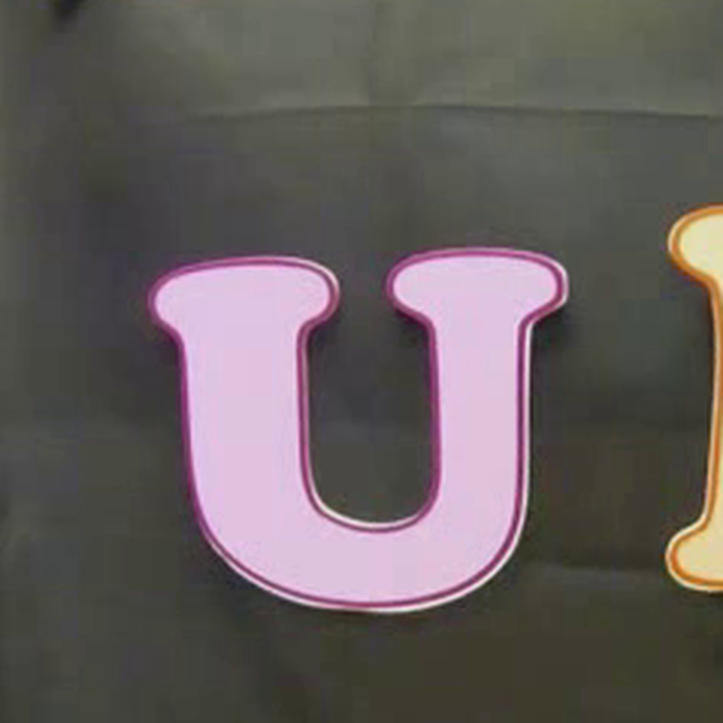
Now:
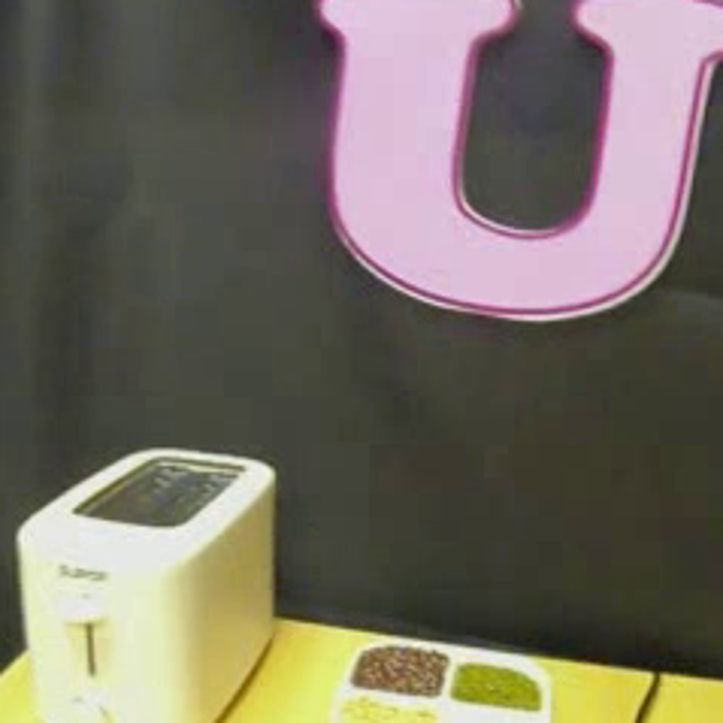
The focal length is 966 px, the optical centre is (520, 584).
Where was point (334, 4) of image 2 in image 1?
[166, 301]
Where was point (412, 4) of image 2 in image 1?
[238, 296]
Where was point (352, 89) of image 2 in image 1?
[196, 393]
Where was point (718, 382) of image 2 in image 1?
[591, 644]
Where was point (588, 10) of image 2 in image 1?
[403, 282]
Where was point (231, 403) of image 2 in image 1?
[137, 709]
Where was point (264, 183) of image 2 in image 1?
[135, 486]
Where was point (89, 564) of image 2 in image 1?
out of view
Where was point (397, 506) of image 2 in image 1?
out of view
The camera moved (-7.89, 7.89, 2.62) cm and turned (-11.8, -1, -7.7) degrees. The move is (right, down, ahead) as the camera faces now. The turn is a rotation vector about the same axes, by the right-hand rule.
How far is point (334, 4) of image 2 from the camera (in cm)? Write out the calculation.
Match in image 1: (166, 301)
Lens distortion: too large to triangulate
Estimated depth ~ 58.6 cm
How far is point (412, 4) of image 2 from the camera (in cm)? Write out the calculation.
Match in image 1: (238, 296)
Lens distortion: too large to triangulate
Estimated depth ~ 58.4 cm
